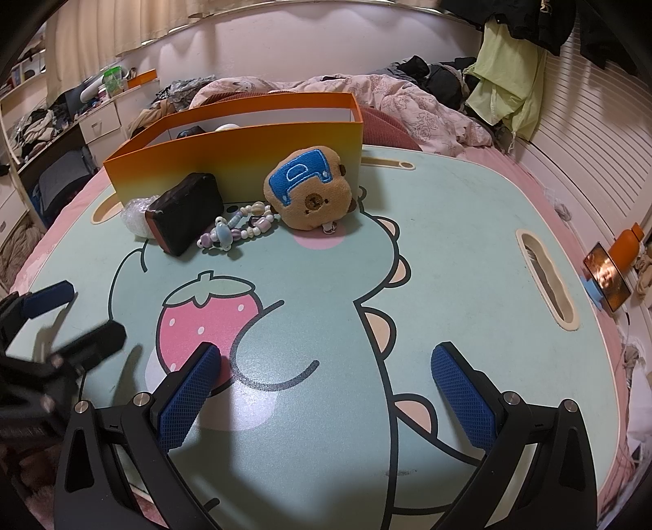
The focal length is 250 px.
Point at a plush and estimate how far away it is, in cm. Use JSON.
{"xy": [306, 188], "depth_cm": 14.2}
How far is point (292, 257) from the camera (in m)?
0.151
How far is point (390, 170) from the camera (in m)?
0.224
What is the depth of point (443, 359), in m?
0.093
